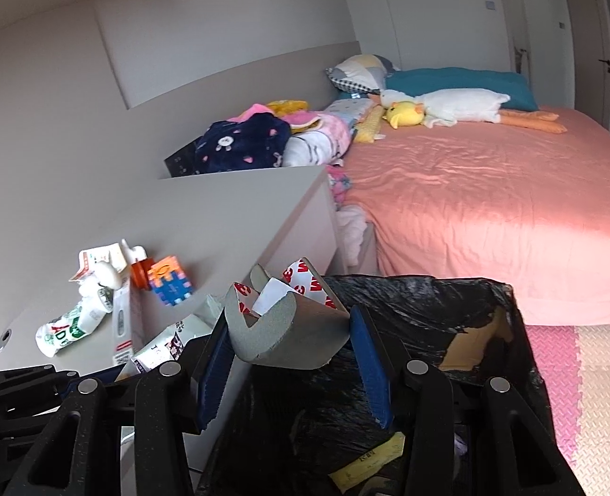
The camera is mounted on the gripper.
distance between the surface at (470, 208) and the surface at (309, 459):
30.4 inches.
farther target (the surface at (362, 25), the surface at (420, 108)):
The surface at (362, 25).
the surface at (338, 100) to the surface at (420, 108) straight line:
23.9 inches.
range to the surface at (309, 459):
14.8 inches.
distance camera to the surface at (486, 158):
37.4 inches.
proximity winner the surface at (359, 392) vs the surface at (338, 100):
The surface at (359, 392).
